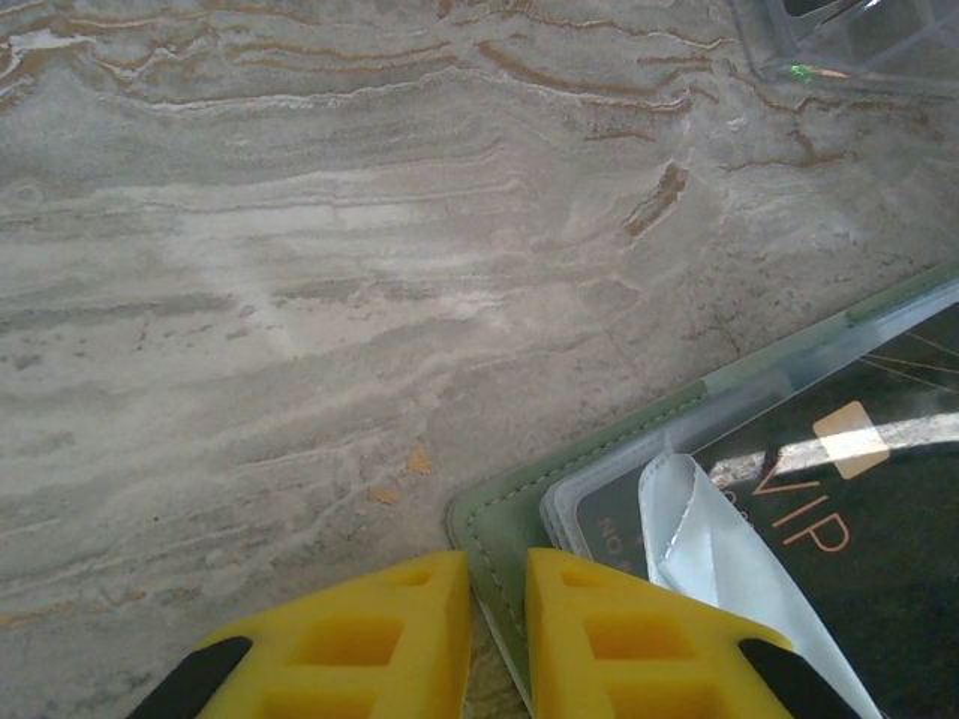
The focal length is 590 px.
is the dark credit card located at (x=854, y=517) left of the jaws
Format: JSON

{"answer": false}

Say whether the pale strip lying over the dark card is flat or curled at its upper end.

curled

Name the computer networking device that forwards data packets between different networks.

a router

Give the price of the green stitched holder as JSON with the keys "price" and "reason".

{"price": null, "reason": "The photo can't show what the holder cost."}

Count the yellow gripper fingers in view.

two

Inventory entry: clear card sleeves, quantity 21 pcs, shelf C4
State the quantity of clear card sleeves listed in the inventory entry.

The entry lists 21 pcs of clear card sleeves.

